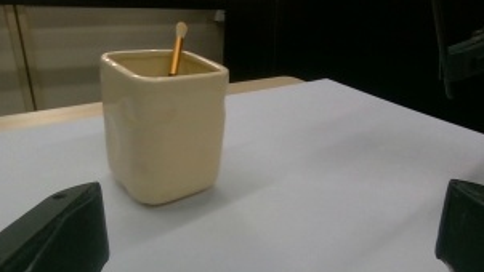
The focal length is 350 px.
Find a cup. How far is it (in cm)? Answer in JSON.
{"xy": [164, 124], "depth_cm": 24.6}
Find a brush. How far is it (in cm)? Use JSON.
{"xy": [177, 47], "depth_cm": 30.4}
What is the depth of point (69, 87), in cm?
144.0
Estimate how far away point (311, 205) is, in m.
0.316
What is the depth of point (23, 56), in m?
1.270
